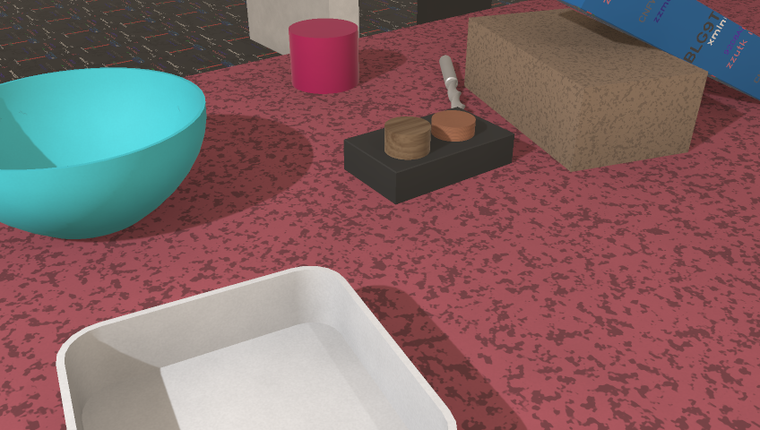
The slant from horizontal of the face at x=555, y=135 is 90 degrees.
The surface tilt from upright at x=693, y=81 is 0 degrees.
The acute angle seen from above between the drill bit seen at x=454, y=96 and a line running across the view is 89 degrees.
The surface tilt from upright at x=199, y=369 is 90 degrees.
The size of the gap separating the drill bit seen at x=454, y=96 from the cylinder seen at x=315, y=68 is 6 centimeters.
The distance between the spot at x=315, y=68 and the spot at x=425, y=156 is 14 centimeters.
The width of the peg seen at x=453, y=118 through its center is 2 centimeters.
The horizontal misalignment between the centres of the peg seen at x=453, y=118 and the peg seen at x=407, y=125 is 3 centimeters.
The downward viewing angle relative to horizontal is 31 degrees.
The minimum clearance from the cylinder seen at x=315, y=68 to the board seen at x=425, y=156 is 9 centimeters.
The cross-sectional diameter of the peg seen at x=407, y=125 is 2 centimeters.
